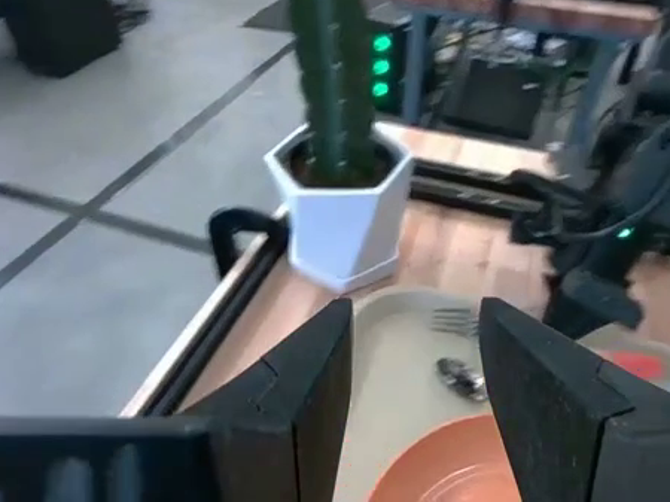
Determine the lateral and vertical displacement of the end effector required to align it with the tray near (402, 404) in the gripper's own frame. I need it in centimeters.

Go 1.0 cm right and 23.1 cm down.

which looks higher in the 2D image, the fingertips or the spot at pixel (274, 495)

The fingertips are higher in the 2D image.

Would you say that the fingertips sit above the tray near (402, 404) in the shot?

Yes.

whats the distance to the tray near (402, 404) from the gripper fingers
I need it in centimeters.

34.5 cm, roughly.

